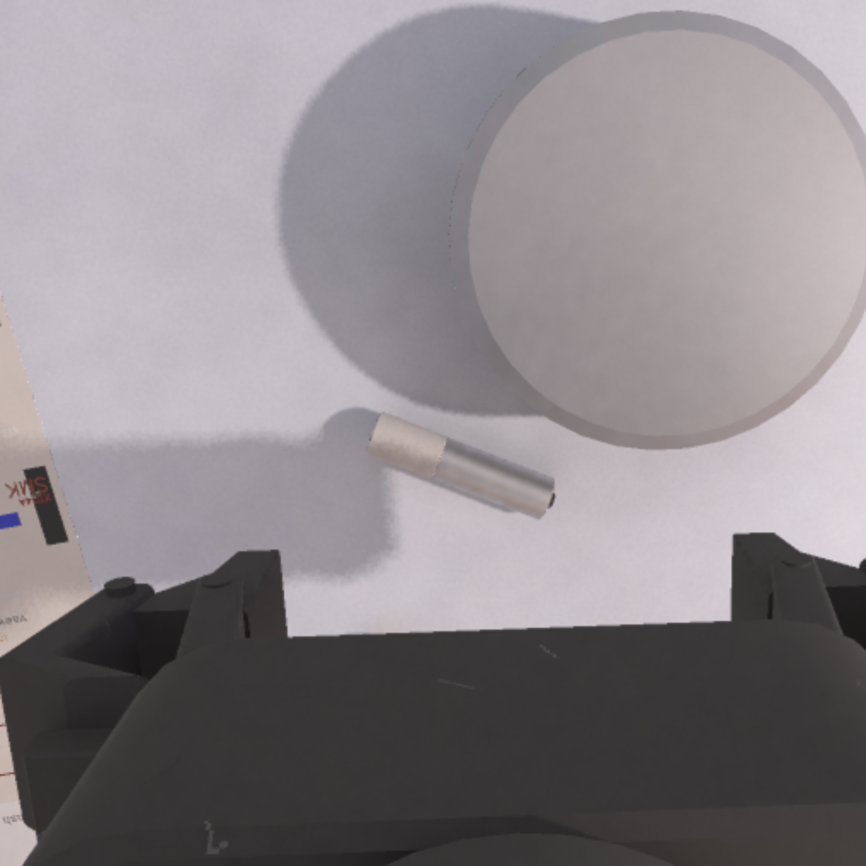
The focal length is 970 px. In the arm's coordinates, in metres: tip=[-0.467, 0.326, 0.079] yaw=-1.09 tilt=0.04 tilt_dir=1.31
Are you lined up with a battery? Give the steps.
Battery: at (461, 467)
Where the gripper would land: (511, 506)
Offset right in the picture ≈ -0.011 m
Offset up in the picture ≈ 0.010 m
Picture right, in the arm's axes = (cos(yaw), sin(yaw)) = (cos(-1.09), sin(-1.09)) = (0.462, -0.887)
Picture up, in the arm's axes = (-sin(yaw), cos(yaw)) = (0.887, 0.462)
Move = offset right × picture right + offset up × picture up = -0.011 × (0.462, -0.887) + 0.010 × (0.887, 0.462) = (0.004, 0.014) m
Target = tip + move = (-0.467, 0.326) + (0.004, 0.014) = (-0.463, 0.340) m
Distance to move = √(0.004² + 0.014²) = 0.015 m
Lined up (within 0.02 m)? 0.015 < 0.02, so yes
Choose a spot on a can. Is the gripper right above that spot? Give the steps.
Can: at (666, 230)
Where the gripper would land: (511, 506)
Offset right in the picture ≈ 0.032 m
Offset up in the picture ≈ 0.063 m
Picture right, in the arm's axes = (cos(yaw), sin(yaw)) = (cos(-1.09), sin(-1.09)) = (0.462, -0.887)
Picture up, in the arm's axes = (-sin(yaw), cos(yaw)) = (0.887, 0.462)
Move = offset right × picture right + offset up × picture up = 0.032 × (0.462, -0.887) + 0.063 × (0.887, 0.462) = (0.071, 0.001) m
Target = tip + move = (-0.467, 0.326) + (0.071, 0.001) = (-0.396, 0.327) m
Distance to move = √(0.071² + 0.001²) = 0.071 m
Lined up (within 0.02 m)? 0.071 ≥ 0.02, so no
